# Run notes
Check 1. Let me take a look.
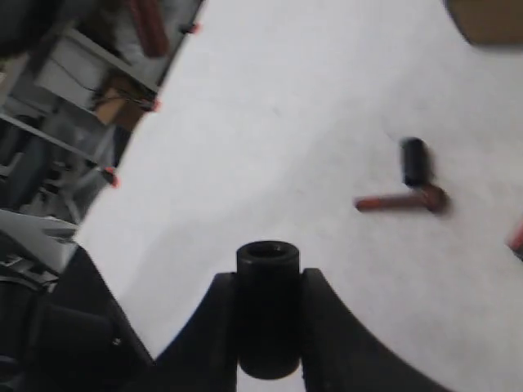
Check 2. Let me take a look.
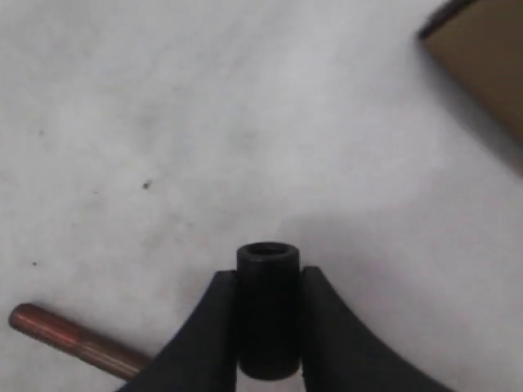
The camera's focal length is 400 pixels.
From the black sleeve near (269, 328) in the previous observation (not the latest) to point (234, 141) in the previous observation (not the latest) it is 0.296m.
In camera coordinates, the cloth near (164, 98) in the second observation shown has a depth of 0.140m.
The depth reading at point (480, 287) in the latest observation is 0.146m.
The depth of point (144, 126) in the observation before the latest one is 0.488m.
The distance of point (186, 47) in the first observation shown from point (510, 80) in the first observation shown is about 0.353m.
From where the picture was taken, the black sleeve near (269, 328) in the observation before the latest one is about 0.104m away.
